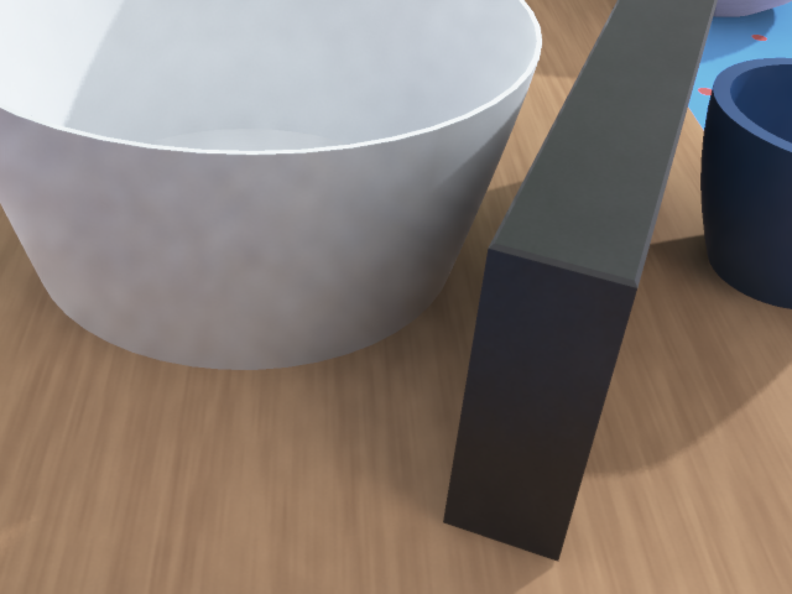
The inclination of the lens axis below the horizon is 38°.
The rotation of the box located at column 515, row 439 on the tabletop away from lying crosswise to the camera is 70°.
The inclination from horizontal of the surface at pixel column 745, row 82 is 88°.
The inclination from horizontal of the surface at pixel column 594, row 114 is 0°.
